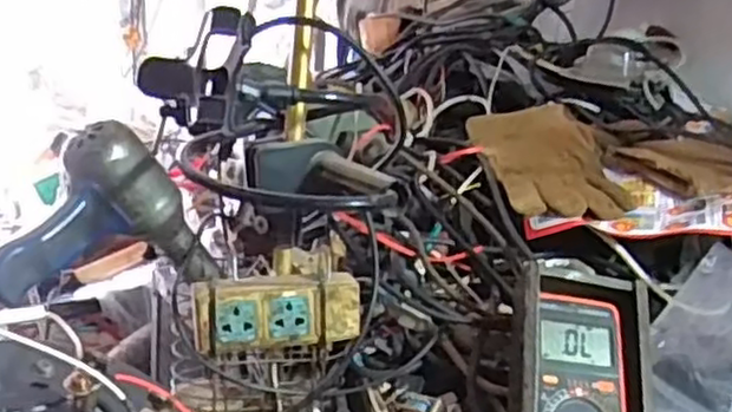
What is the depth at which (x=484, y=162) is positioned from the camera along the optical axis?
92.6cm

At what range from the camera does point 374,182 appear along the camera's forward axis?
60.3 cm

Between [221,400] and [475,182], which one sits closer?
[221,400]

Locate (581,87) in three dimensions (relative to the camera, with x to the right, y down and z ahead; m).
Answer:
(0.285, -0.152, 1.066)

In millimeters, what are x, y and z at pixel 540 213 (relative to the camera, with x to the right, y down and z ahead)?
(182, 9, 831)

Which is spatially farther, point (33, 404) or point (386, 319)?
point (386, 319)

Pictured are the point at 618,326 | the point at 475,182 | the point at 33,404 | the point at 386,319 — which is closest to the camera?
the point at 33,404

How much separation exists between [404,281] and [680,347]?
25.3 centimetres

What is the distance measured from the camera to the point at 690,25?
48.05 inches

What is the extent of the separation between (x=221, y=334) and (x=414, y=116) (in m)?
0.53

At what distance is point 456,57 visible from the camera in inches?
45.39

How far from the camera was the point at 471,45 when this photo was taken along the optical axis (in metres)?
1.16

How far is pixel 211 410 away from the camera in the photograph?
690 mm

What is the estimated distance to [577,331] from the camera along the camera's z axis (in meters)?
0.65

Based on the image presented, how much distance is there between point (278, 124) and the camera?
2.183ft

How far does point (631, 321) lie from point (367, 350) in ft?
0.80

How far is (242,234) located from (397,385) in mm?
191

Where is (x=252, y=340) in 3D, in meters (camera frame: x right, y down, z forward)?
(-0.091, 0.110, 0.649)

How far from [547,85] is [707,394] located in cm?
53.2

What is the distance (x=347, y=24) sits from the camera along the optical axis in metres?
1.88

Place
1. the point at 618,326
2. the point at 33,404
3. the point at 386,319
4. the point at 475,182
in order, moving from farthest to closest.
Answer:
the point at 475,182 → the point at 386,319 → the point at 618,326 → the point at 33,404

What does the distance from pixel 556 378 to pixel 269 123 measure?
307mm
